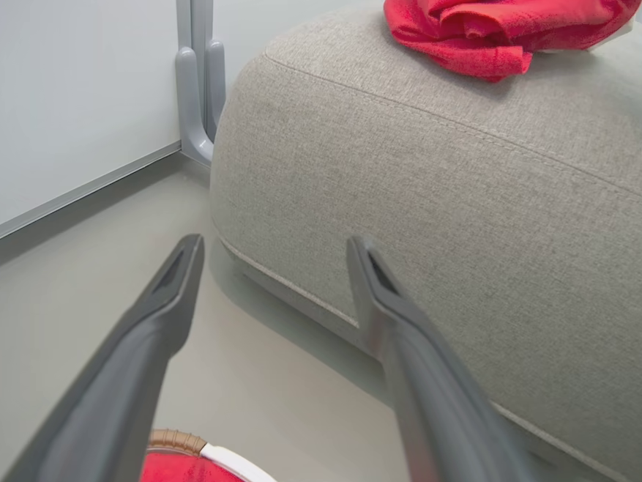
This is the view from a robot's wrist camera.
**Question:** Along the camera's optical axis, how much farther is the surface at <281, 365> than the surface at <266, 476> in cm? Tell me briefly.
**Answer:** Around 22.7 cm, I think.

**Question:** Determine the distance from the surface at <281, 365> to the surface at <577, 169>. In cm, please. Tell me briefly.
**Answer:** About 35.0 cm.

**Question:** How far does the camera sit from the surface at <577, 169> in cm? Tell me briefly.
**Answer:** 25.3 cm from the camera.

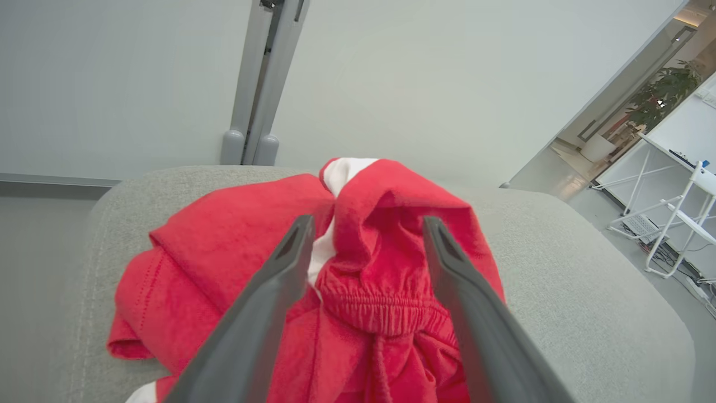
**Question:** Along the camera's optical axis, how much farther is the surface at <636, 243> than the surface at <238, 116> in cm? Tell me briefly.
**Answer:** Around 200.0 cm, I think.

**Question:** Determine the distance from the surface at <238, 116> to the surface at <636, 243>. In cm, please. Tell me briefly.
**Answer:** About 357.9 cm.

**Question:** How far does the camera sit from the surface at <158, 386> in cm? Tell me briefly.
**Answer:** 13.7 cm from the camera.

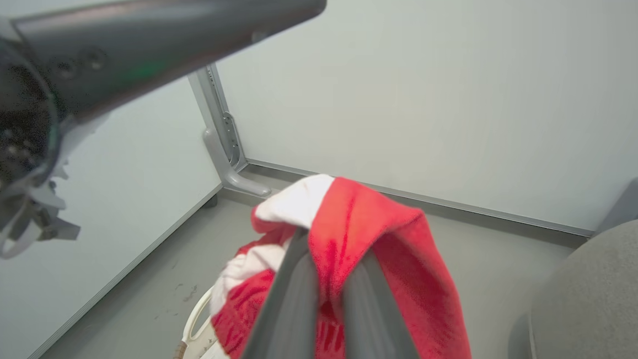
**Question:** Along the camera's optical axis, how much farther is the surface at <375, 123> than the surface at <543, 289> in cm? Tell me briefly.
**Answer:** Around 22.0 cm, I think.

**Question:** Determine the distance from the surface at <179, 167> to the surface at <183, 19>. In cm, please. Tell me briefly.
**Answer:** About 64.3 cm.

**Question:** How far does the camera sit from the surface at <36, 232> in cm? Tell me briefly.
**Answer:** 9.7 cm from the camera.

